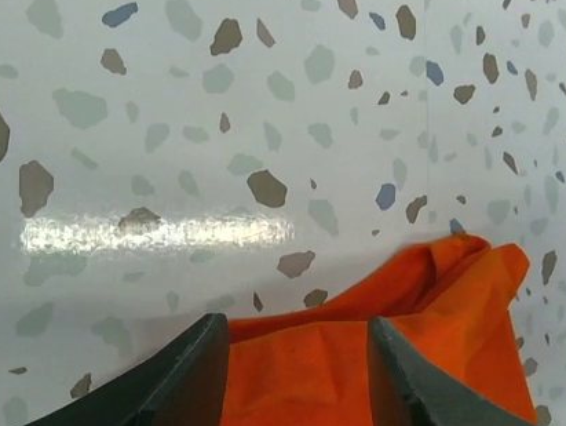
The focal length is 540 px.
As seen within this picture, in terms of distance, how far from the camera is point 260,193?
25.2 cm

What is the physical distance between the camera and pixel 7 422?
0.199m

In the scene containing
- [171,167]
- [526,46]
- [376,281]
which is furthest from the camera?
[526,46]

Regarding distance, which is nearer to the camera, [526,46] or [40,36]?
[40,36]

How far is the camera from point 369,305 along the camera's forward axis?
272 millimetres

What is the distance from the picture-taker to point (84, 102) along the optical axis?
218mm

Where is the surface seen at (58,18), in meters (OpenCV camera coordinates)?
(-0.086, -0.074, 0.215)

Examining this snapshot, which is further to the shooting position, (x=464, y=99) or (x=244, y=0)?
(x=464, y=99)

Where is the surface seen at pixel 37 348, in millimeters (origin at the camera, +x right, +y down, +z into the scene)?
(-91, 51, 205)

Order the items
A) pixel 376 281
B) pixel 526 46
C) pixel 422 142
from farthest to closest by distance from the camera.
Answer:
pixel 526 46
pixel 422 142
pixel 376 281

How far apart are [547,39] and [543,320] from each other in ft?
0.634

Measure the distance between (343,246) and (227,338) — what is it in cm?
13.9

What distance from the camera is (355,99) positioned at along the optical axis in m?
0.280

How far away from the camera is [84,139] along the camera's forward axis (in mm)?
217

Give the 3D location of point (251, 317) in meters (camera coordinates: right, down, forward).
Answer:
(-0.014, 0.048, 0.247)

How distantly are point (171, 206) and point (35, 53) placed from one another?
0.250 ft

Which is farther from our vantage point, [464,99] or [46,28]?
[464,99]

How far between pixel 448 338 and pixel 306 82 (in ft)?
0.455

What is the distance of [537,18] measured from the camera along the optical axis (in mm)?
356

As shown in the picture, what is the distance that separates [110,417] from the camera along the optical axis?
80 mm

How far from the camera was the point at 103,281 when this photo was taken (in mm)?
217

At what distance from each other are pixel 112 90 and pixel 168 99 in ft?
0.075

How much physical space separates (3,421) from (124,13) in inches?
6.45
